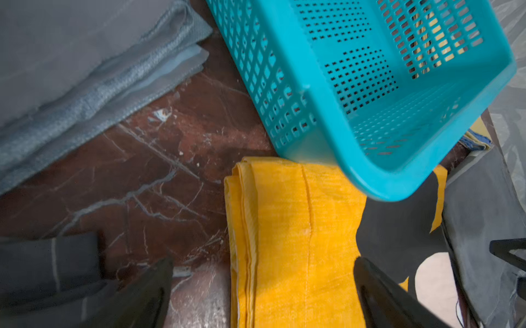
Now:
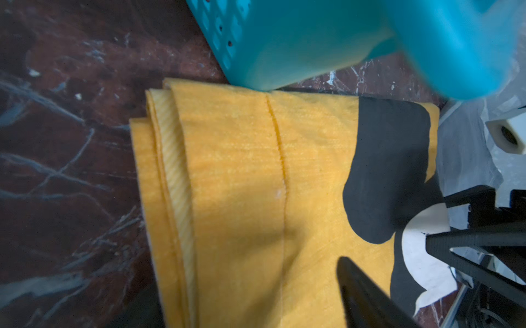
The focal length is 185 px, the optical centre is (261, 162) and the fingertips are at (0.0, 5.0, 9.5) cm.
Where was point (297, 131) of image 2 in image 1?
[321, 190]
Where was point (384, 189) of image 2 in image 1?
[393, 237]
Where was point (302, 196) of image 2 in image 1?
[322, 235]
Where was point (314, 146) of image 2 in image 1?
[332, 201]
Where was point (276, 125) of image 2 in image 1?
[307, 186]
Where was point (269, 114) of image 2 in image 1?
[303, 179]
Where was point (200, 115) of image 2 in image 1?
[265, 182]
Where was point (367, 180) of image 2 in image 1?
[379, 228]
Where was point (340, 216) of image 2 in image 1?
[354, 255]
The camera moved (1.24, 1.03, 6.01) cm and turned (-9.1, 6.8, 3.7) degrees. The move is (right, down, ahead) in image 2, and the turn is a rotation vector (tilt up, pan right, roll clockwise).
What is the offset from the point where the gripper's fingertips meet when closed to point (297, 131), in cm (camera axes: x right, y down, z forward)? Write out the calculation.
Match in image 1: (321, 190)
Lens distortion: small, but non-square pixels can throw off triangulation
Depth ≈ 10.8 cm
Right of the camera = (x - centre x) * depth / focal length = (297 - 261) * 10.8 / 185 = 2.1 cm
Down from the camera = (y - centre y) * depth / focal length = (131 - 162) * 10.8 / 185 = -1.8 cm
From the fingertips = (right, down, depth) - fingertips = (2.1, -1.8, 10.8) - (0.0, 5.0, 9.5) = (2.1, -6.8, 1.3) cm
Would the fingertips close on that exact spot? no
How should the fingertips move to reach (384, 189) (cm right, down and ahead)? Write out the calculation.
Match in image 1: (393, 237)
Lens distortion: small
Corrected for the turn = (393, 237) rotated by (9.1, -6.8, -3.7) degrees = (361, 194)
Parallax in x = 361 - 384 = -23 px
Pixels from centre = 361 - 261 = 100 px
Depth = (focal length * move right - pixels from centre * move ahead) / parallax = (185 * 1.24 - 100 * 6.01) / (-23) = (229.4 - 601) / (-23) = -371.6 / (-23) = 16.2 cm
Right of the camera ≈ 10.8 cm
Down from the camera ≈ 2.2 cm
From the fingertips = (right, down, depth) - fingertips = (10.8, 2.2, 16.2) - (0.0, 5.0, 9.5) = (10.8, -2.8, 6.7) cm
Would the fingertips close on that exact spot? no
